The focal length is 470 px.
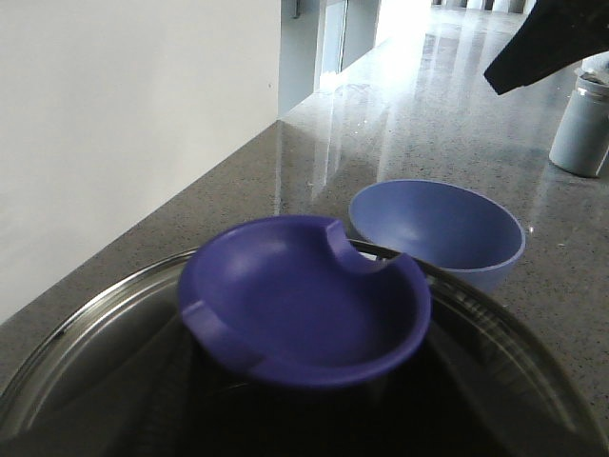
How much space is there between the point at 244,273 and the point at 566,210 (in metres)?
0.541

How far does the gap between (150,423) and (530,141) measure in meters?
0.773

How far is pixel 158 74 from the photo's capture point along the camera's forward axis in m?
0.456

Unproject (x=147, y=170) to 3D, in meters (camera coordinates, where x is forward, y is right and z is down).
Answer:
(0.475, -0.159, -0.039)

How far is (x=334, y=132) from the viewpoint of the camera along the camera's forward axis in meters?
0.723

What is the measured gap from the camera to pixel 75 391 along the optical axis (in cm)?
8.3

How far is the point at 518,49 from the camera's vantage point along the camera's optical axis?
0.325 meters

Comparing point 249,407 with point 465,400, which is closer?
point 465,400

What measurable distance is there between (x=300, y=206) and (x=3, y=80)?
30.2 cm

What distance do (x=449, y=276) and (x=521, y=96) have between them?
2.904 ft

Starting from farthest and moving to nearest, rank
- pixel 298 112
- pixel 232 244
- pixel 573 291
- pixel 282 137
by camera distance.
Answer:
pixel 298 112
pixel 282 137
pixel 573 291
pixel 232 244

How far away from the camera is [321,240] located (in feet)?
0.465

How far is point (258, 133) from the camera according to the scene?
698mm

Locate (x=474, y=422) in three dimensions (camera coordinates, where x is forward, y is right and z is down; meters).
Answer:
(0.098, 0.035, 0.044)

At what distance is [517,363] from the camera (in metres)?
0.090

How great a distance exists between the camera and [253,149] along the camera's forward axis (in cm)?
64.6

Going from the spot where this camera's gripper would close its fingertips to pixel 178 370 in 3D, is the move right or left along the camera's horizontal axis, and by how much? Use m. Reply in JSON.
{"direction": "left", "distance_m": 0.030}

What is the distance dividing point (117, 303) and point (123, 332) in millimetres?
82

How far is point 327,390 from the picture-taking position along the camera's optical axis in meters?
0.100

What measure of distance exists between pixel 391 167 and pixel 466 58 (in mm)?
711

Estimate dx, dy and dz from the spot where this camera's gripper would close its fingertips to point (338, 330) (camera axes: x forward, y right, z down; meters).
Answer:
(0.005, 0.009, -0.002)

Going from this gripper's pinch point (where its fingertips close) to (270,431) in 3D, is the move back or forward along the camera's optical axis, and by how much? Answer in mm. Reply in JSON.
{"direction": "forward", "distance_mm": 49}

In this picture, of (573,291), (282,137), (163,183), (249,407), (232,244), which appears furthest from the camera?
(282,137)

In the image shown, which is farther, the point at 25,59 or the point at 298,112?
the point at 298,112

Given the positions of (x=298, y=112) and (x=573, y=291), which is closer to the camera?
(x=573, y=291)

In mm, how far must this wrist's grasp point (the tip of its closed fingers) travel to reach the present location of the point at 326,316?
12

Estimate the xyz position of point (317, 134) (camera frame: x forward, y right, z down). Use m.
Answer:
(0.709, 0.018, -0.113)
